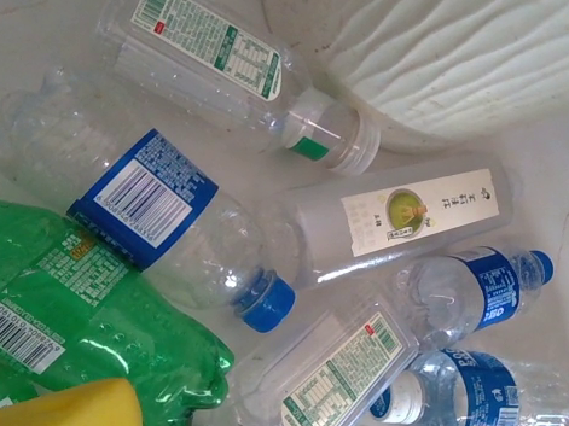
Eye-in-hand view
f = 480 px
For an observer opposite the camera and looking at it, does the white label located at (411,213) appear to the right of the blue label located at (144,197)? no
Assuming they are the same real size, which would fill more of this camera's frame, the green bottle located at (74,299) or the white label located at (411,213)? the green bottle
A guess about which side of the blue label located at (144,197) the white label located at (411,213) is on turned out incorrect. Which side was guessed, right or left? left
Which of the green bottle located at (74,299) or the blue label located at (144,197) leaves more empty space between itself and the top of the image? the green bottle
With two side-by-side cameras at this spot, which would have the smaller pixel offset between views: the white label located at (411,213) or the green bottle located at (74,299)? the white label
